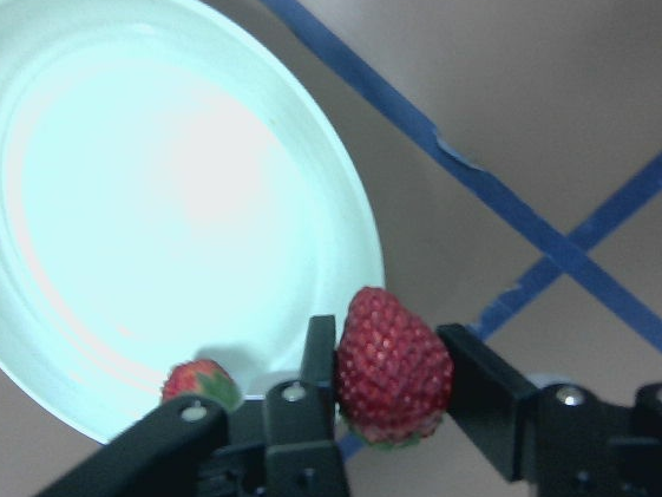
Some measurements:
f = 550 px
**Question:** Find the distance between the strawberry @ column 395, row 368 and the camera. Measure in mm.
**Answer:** The strawberry @ column 395, row 368 sits about 127 millimetres away.

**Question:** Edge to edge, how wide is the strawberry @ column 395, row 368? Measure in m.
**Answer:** 0.028 metres or so.

